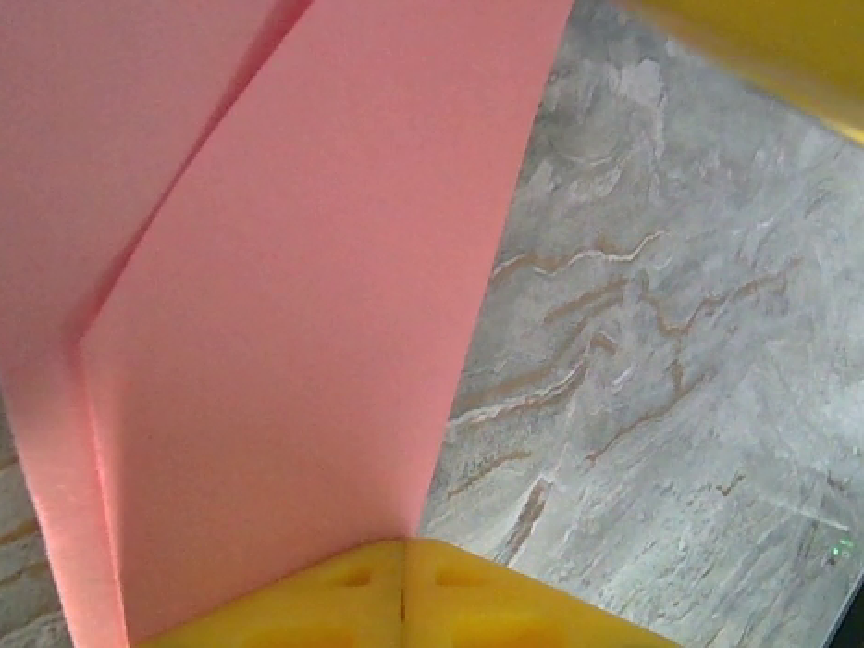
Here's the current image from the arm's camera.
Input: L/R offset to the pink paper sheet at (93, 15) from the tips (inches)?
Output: 0.9 left
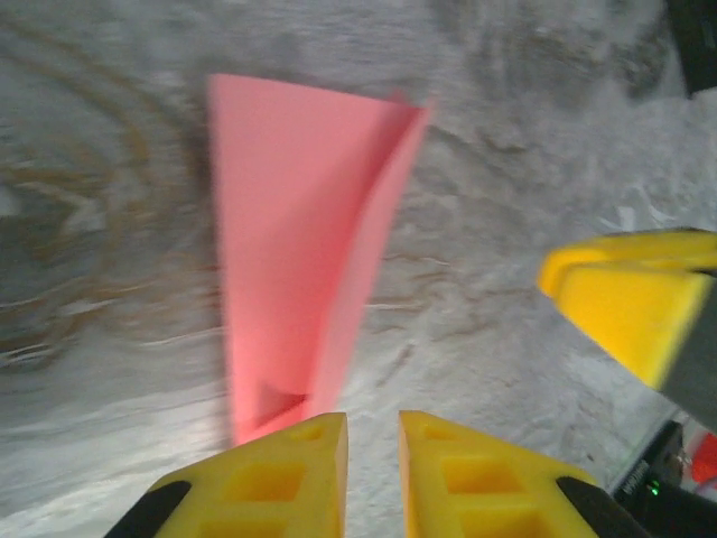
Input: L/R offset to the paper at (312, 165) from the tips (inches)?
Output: 0.8 left
